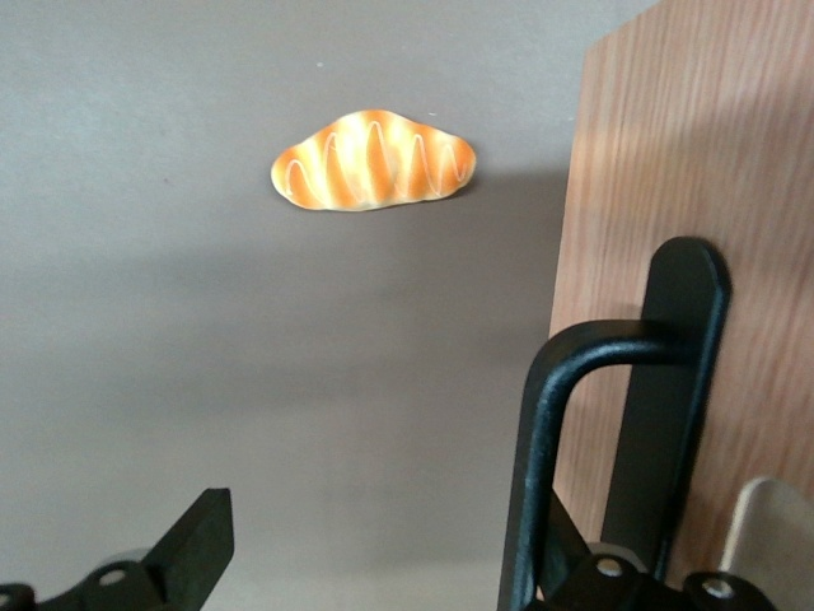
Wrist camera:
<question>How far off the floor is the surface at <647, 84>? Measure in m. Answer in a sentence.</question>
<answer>The surface at <647, 84> is 0.209 m above the floor.</answer>
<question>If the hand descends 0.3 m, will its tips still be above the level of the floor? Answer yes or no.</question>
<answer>no</answer>
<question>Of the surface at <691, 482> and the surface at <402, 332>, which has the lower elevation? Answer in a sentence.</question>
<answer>Of the surface at <691, 482> and the surface at <402, 332>, the surface at <402, 332> is lower.</answer>
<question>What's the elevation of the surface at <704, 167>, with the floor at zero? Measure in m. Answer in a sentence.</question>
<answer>The surface at <704, 167> is 0.240 m above the floor.</answer>
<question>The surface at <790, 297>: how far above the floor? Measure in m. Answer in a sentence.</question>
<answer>The surface at <790, 297> is 0.272 m above the floor.</answer>
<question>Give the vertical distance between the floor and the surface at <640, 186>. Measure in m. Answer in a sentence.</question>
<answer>Relative to the floor, the height of the surface at <640, 186> is 0.217 m.</answer>
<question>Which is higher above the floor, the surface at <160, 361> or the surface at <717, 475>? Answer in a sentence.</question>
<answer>Of the surface at <160, 361> and the surface at <717, 475>, the surface at <717, 475> is higher.</answer>
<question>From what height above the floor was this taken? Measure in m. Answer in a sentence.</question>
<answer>The lens's height over the floor is 0.365 m.</answer>
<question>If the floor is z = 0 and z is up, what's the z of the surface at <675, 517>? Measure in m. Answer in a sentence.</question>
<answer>Relative to the floor, the height of the surface at <675, 517> is 0.261 m.</answer>
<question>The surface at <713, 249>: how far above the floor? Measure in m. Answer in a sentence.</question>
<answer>Relative to the floor, the height of the surface at <713, 249> is 0.250 m.</answer>
